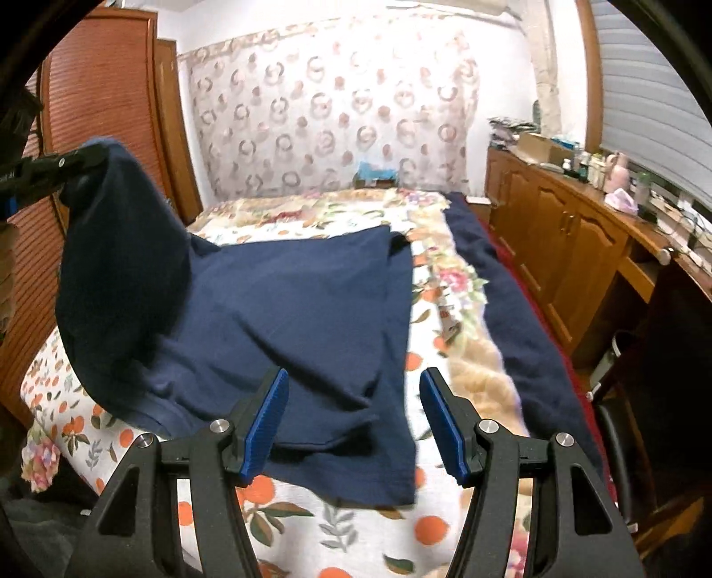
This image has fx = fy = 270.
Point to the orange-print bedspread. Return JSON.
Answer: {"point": [312, 525]}
